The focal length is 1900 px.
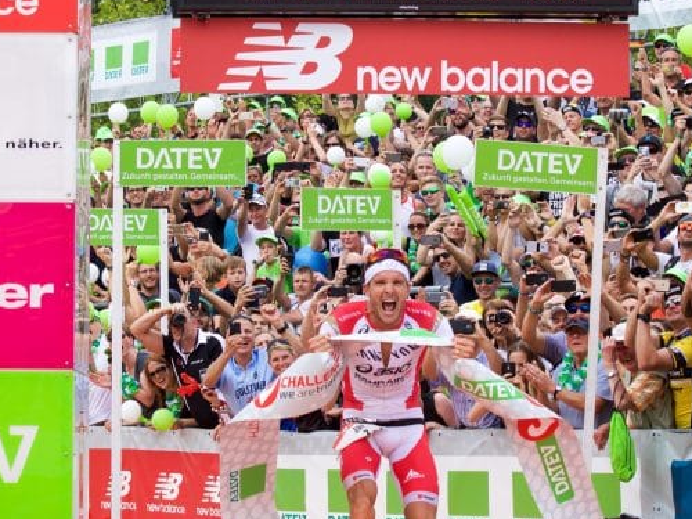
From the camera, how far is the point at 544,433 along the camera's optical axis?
1100 cm

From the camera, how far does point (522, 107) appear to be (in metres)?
20.4

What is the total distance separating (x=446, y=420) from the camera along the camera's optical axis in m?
15.4

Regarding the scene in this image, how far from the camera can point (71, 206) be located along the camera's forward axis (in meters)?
9.99

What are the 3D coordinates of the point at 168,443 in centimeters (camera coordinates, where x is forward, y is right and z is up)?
(1823, -170, -176)

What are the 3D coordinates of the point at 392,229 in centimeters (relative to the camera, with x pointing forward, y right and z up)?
(1702, 42, 27)

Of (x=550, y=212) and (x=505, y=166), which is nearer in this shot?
(x=505, y=166)

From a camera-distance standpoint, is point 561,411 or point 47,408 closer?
point 47,408

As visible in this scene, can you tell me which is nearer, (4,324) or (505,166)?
(4,324)

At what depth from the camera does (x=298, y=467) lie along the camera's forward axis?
16405 millimetres

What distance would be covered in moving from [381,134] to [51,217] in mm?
12917

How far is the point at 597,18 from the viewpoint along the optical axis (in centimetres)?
1135

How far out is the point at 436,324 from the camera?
1140cm

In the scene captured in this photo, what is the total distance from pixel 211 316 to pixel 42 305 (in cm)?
928

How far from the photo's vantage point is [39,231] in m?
10.00

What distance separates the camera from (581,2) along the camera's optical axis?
442 inches

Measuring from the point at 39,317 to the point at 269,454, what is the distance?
7.03 ft

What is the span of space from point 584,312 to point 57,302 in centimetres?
569

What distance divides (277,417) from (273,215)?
10.4 m

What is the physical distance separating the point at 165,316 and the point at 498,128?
4.14 m

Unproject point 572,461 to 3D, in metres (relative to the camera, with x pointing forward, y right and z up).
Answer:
(10.90, 1.30, -1.16)

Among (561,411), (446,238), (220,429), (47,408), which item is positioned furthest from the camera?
(446,238)

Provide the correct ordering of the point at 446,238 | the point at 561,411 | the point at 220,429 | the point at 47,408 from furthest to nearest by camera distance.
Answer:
the point at 446,238
the point at 561,411
the point at 220,429
the point at 47,408
